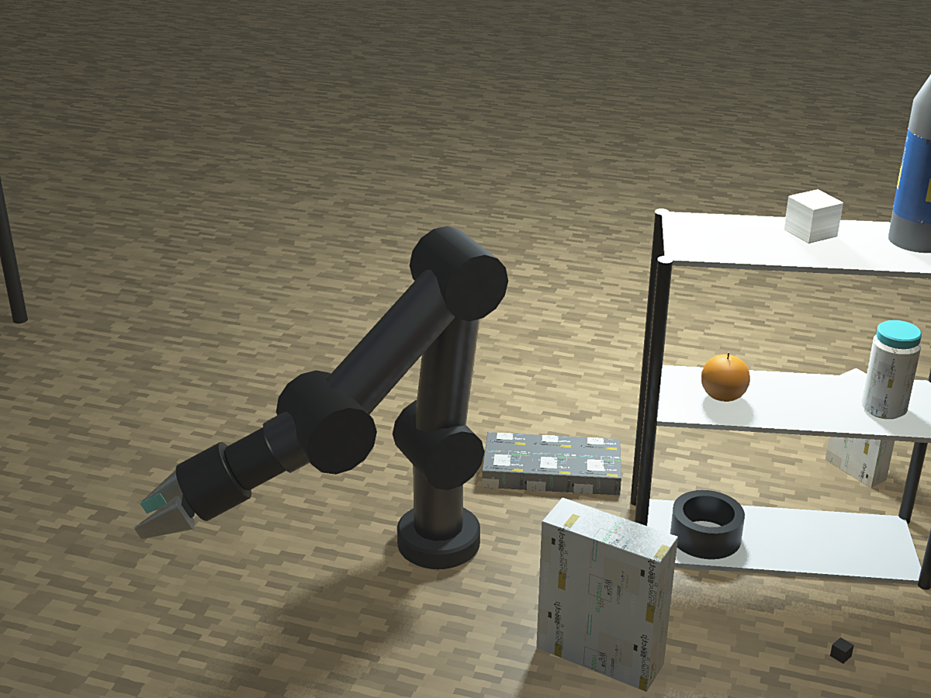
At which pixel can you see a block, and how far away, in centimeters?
(842, 650), 164.6 centimeters

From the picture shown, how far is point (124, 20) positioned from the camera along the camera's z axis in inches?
171.84

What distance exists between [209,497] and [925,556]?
0.993m

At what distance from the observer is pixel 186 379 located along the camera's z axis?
227.4 centimetres

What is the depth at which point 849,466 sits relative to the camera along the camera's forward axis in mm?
2019

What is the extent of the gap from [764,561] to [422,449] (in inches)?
20.99

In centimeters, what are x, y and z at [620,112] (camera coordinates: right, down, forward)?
(43.9, -67.3, 355.2)

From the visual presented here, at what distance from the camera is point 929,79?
60.23 inches

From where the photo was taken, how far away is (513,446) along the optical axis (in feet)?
6.668

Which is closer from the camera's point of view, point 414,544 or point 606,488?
point 414,544

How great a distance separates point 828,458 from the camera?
2.055m

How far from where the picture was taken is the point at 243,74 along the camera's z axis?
12.609 ft

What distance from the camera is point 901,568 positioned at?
181.1 cm

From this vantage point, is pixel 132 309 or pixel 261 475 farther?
pixel 132 309

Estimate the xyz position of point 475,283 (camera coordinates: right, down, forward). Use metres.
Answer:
(0.013, -0.085, 1.616)

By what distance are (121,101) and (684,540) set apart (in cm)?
242.6

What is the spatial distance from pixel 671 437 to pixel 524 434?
0.258m

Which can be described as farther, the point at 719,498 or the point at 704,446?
the point at 704,446
